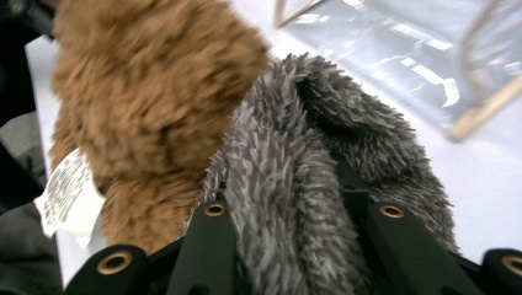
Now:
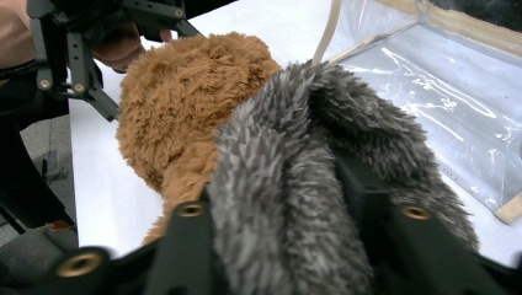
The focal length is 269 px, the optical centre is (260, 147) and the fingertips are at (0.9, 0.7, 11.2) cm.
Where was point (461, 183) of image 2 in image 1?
[418, 111]
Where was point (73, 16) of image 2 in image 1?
out of view
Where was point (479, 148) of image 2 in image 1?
[435, 81]
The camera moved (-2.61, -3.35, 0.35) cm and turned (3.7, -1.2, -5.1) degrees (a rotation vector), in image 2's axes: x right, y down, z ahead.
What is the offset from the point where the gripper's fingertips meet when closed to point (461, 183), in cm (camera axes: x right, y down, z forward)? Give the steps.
Same point in image 1: (418, 111)
Lens distortion: small
Corrected for the turn = (418, 111) rotated by (-3.7, 1.2, 5.1) degrees = (427, 143)
Shift in y = 143 − 183 = -40 px
Pixels from centre = 143 − 147 = -4 px
Depth = (focal length × move down − pixels from centre × move ahead) ÷ shift = (269 × (-3.35) − (-4) × 0.35) ÷ (-40) = (-901.15 − (-1.4)) ÷ (-40) = -899.75 ÷ (-40) = 22.5 cm
Right of the camera ≈ 17.0 cm
Down from the camera ≈ 3.1 cm
Offset = (right, down, depth) − fingertips = (17.0, 3.1, 22.5) − (0.9, 0.7, 11.2) = (16.1, 2.4, 11.3) cm
Is that point where the fingertips would close? no
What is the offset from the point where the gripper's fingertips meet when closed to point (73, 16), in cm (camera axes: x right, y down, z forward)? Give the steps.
Same point in image 1: out of view, so can't triangulate
Depth by eye ≈ 19.9 cm
Right of the camera ≈ -14.0 cm
Down from the camera ≈ -9.8 cm
Offset = (right, down, depth) − fingertips = (-14.0, -9.8, 19.9) − (0.9, 0.7, 11.2) = (-14.9, -10.5, 8.7) cm
Is that point where the fingertips would close? no
